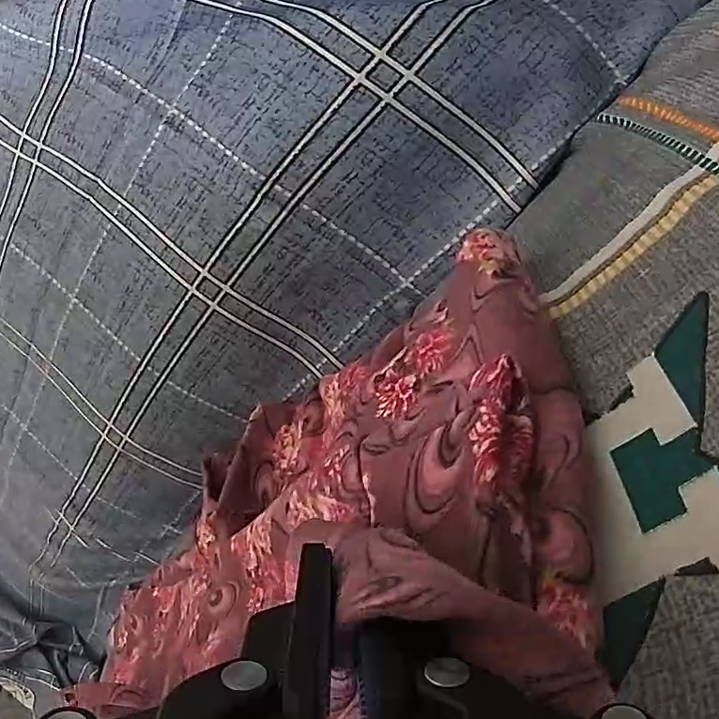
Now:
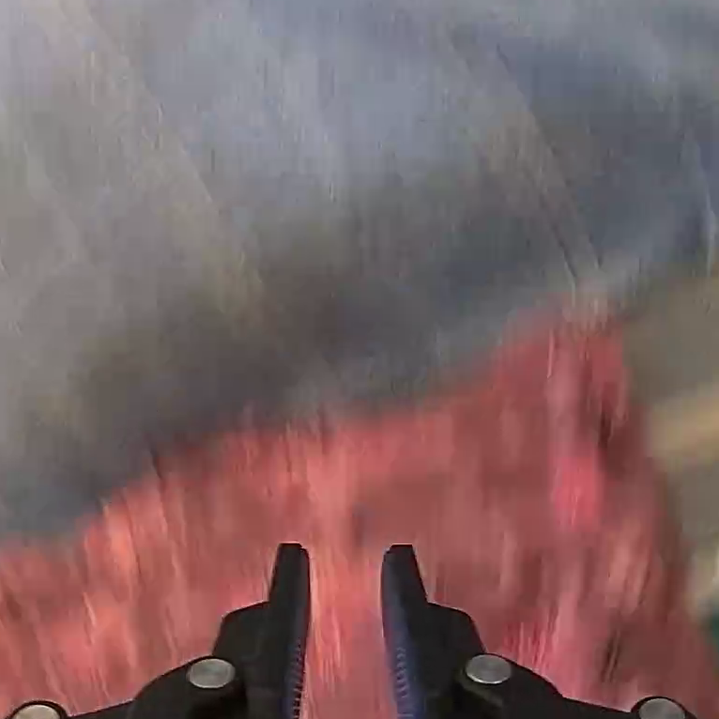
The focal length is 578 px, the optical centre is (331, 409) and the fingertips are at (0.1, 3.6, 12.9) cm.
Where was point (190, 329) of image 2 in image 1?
[190, 348]
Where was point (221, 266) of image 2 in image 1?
[191, 285]
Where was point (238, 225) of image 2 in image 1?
[190, 245]
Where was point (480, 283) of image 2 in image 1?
[415, 218]
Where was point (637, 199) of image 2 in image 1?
[518, 76]
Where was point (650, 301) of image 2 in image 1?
[557, 171]
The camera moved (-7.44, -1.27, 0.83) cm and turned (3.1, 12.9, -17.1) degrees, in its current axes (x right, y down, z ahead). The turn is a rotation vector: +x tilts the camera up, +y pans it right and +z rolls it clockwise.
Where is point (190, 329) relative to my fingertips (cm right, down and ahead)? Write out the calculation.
In image 1: (190, 348)
Lens distortion: small
Corrected for the turn = (190, 348) rotated by (-3.1, -12.9, 17.1) degrees = (67, 314)
Shift in x = 67 - 190 = -123 px
Pixels from centre = 67 - 331 = -264 px
Depth = (focal length * move right - pixels from centre * move ahead) / shift = (578 * (-7.44) - (-264) * 0.83) / (-123) = (-4300.32 - (-219.12)) / (-123) = -4081.2 / (-123) = 33.2 cm
Right of the camera: about -8.3 cm
Down from the camera: about -4.7 cm
From the fingertips = (right, down, depth) - fingertips = (-8.3, -4.7, 33.2) - (0.1, 3.6, 12.9) = (-8.4, -8.3, 20.3) cm
Between the fingers? no
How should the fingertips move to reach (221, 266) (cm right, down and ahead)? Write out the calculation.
In image 1: (191, 285)
Lens distortion: small
Corrected for the turn = (191, 285) rotated by (-3.1, -12.9, 17.1) degrees = (90, 251)
Shift in x = 90 - 221 = -131 px
Pixels from centre = 90 - 331 = -241 px
Depth = (focal length * move right - pixels from centre * move ahead) / shift = (578 * (-7.44) - (-241) * 0.83) / (-131) = (-4300.32 - (-200.03)) / (-131) = -4100.29 / (-131) = 31.3 cm
Right of the camera: about -6.2 cm
Down from the camera: about -8.1 cm
From the fingertips = (right, down, depth) - fingertips = (-6.2, -8.1, 31.3) - (0.1, 3.6, 12.9) = (-6.3, -11.7, 18.4) cm
Between the fingers? no
